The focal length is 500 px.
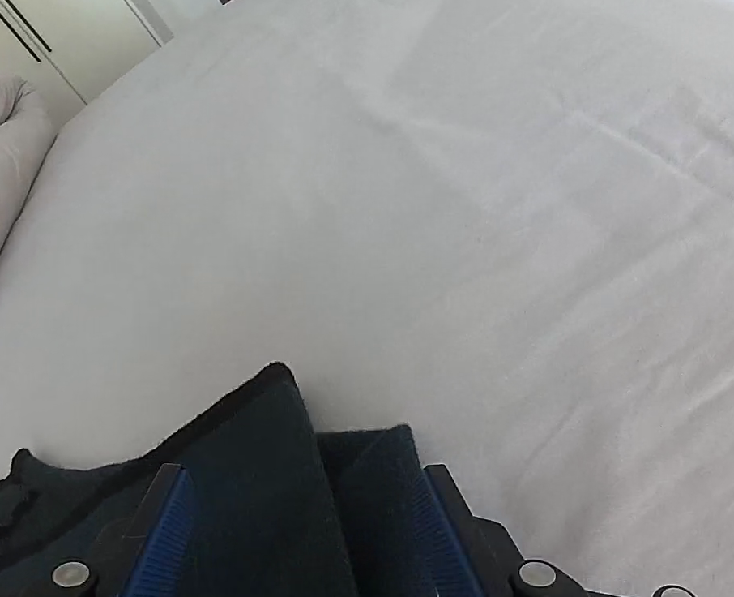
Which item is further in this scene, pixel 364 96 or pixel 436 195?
pixel 364 96

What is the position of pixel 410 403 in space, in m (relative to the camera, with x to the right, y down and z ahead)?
(0.016, 0.038, 0.181)

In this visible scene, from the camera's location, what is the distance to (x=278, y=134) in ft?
1.175

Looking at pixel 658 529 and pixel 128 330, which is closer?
pixel 658 529

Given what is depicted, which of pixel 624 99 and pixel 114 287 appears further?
pixel 114 287

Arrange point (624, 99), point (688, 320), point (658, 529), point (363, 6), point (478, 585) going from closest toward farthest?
point (478, 585) → point (658, 529) → point (688, 320) → point (624, 99) → point (363, 6)

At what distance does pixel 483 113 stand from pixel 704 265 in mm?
155

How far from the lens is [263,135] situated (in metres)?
0.368

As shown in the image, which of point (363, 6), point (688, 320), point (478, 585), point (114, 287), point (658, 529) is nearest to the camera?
point (478, 585)

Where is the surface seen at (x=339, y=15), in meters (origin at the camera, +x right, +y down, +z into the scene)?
(-0.022, -0.316, 0.498)

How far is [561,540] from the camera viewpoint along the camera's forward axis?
13.1 cm

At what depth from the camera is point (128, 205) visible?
40.9cm

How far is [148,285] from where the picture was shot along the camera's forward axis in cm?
30.8

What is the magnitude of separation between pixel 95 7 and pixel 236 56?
2.051m

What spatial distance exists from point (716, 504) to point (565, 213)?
0.132m

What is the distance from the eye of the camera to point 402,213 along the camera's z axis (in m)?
0.247

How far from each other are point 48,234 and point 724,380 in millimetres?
596

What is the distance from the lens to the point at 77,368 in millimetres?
288

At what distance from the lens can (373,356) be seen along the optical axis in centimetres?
20.1

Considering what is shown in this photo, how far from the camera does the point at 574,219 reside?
0.203m

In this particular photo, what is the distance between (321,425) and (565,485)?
3.72 inches

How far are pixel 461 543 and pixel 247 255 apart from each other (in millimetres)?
224

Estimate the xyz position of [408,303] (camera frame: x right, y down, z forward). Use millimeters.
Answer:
(17, 2, 210)
